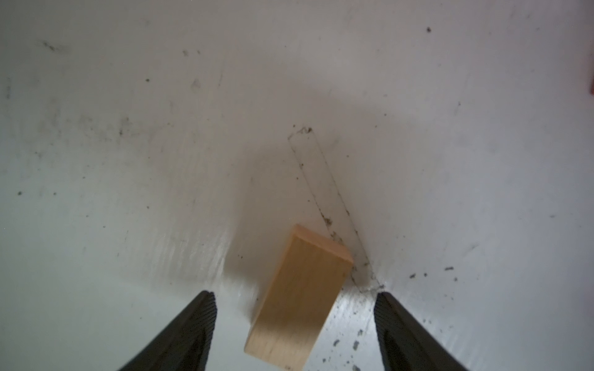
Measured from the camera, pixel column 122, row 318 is 4.3 in away.
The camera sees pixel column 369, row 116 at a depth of 3.6 in.
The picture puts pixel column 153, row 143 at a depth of 3.8 in.
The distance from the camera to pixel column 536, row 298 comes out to 4.0 in.
